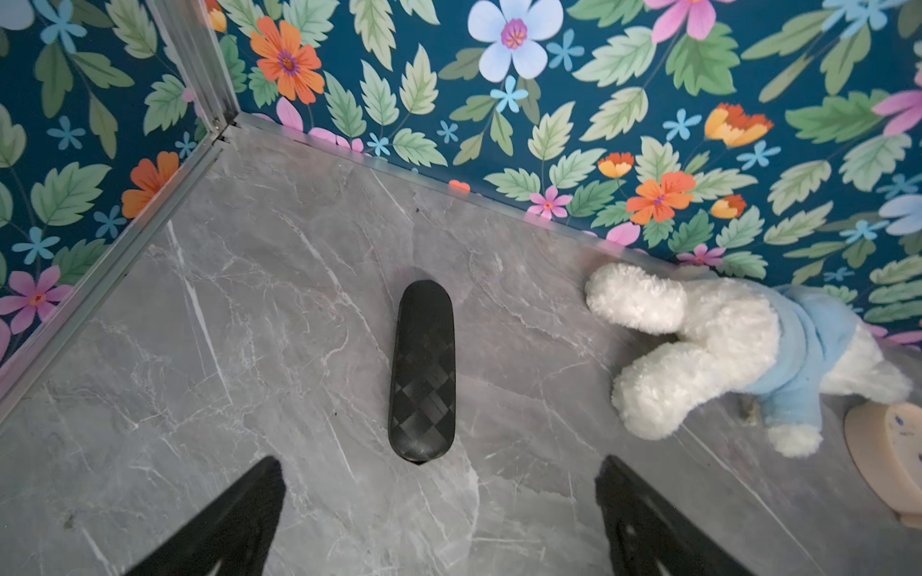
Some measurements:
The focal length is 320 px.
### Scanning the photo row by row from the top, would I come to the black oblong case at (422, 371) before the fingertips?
yes

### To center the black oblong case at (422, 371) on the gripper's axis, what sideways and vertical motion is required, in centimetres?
left 2.1 centimetres / down 11.0 centimetres

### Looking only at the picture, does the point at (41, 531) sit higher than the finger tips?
no

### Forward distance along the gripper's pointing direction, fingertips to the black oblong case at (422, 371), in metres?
0.171 metres

